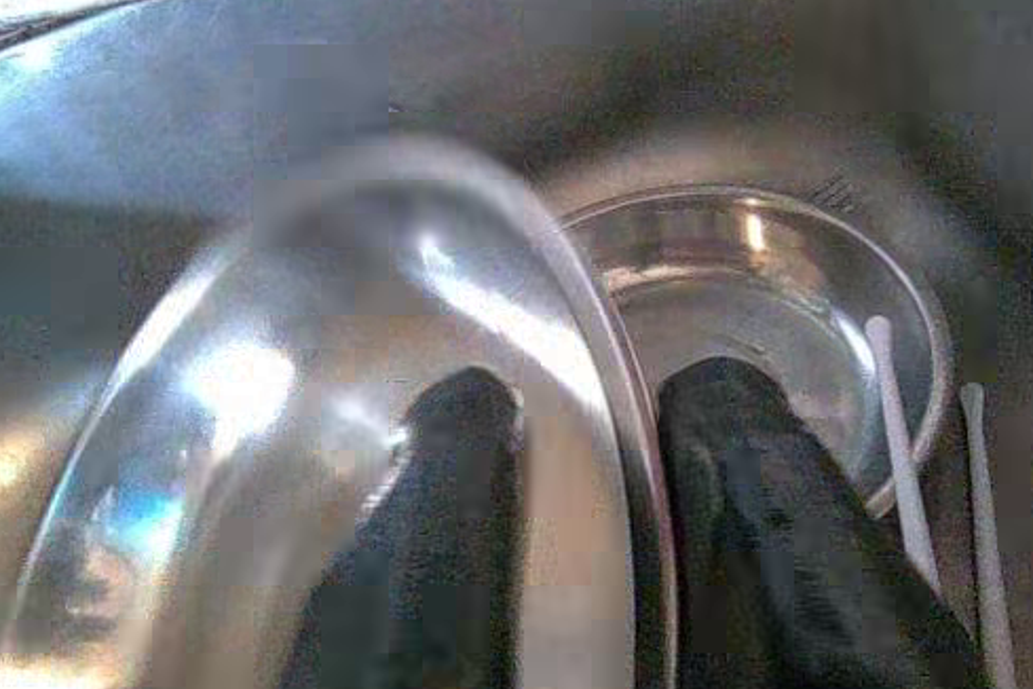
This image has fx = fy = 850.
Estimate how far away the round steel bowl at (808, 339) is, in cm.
29.2
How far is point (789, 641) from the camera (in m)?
0.061
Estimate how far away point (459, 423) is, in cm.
8.3
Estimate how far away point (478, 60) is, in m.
0.286
